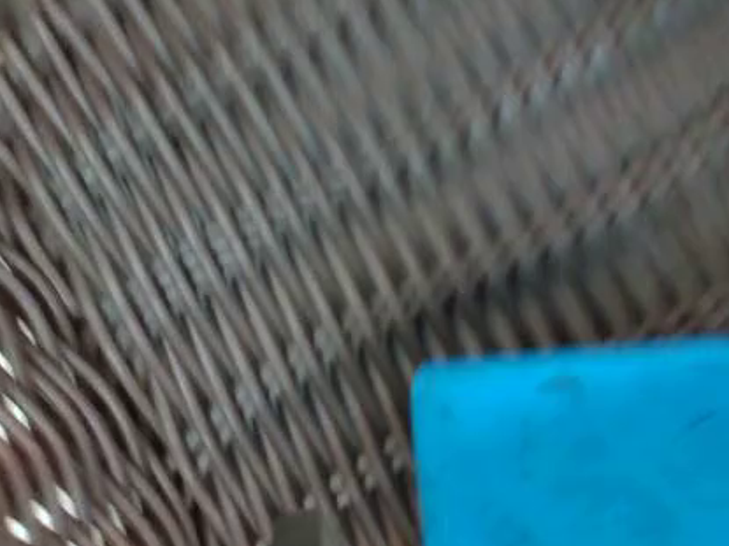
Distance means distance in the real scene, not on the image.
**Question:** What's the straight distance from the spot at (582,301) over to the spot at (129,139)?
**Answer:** My estimate is 3.2 inches.

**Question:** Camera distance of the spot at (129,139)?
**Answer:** About 7.2 inches.

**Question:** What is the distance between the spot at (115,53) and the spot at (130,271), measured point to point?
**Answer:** Straight line: 1.5 inches.

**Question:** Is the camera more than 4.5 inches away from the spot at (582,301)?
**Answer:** Yes

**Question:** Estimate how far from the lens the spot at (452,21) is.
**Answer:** The spot at (452,21) sits about 7.0 inches away.

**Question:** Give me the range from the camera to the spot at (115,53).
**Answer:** That's 7.2 inches.

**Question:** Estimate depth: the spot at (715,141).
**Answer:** The depth is 6.9 inches.

